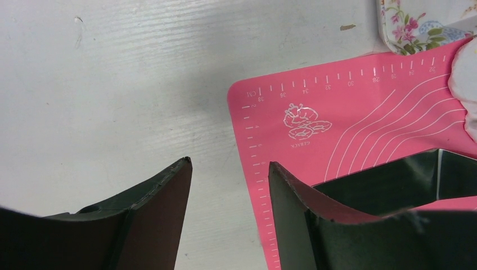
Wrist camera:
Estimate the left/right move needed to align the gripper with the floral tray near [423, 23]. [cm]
15.2 centimetres right
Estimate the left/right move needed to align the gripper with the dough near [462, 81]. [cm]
19.9 centimetres right
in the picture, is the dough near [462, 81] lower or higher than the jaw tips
higher
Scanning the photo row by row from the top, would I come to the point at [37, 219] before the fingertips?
no
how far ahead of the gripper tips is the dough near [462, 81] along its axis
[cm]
9.0 centimetres
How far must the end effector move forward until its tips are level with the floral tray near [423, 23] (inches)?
4.4 inches
